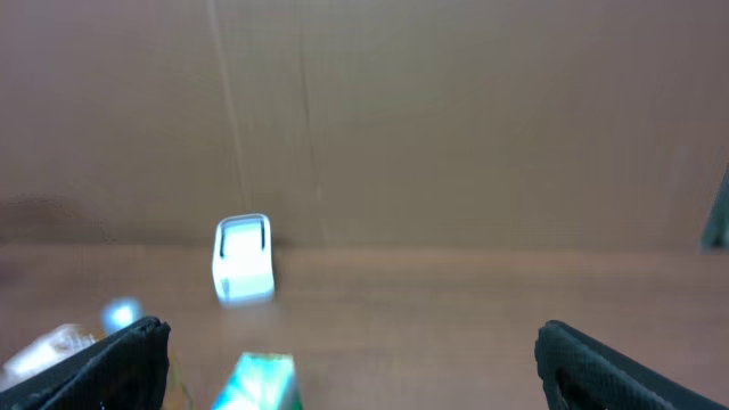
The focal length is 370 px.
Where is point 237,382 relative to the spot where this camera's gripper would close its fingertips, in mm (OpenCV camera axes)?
(-101, 112, 205)

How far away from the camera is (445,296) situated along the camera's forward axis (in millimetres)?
556

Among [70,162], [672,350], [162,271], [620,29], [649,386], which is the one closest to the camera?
[649,386]

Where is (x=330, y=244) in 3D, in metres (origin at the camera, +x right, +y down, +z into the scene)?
(-0.059, 0.080, 0.717)

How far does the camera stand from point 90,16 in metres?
0.608

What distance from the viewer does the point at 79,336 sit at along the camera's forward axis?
0.497 meters

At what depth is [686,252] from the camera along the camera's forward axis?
0.616 m

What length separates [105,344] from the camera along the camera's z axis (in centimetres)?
7.3

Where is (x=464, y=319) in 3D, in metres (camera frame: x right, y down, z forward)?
(0.142, 0.160, 0.507)

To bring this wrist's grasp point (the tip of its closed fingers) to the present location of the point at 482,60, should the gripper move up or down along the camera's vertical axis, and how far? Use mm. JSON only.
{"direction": "up", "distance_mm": 247}

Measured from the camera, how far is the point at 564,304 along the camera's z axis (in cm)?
52.0

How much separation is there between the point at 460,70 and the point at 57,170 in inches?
31.94

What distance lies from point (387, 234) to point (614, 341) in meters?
0.372

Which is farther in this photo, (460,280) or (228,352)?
(460,280)

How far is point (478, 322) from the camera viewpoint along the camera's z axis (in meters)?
0.500

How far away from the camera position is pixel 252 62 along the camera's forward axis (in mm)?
599

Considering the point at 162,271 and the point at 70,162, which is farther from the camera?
the point at 70,162

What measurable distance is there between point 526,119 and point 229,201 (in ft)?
1.792

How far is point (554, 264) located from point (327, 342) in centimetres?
39.5

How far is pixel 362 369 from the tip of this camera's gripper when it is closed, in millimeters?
383

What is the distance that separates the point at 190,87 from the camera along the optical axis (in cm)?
63.3

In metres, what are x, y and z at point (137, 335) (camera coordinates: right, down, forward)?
(-0.049, 0.029, 0.080)

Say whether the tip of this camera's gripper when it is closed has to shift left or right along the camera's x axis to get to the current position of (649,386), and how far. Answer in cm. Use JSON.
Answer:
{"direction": "right", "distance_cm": 5.0}

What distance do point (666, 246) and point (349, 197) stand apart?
0.551 meters

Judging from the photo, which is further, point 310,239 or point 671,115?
point 310,239

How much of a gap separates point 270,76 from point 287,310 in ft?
1.225

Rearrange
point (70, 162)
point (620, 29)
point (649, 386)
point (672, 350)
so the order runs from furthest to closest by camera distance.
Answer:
point (70, 162), point (620, 29), point (672, 350), point (649, 386)
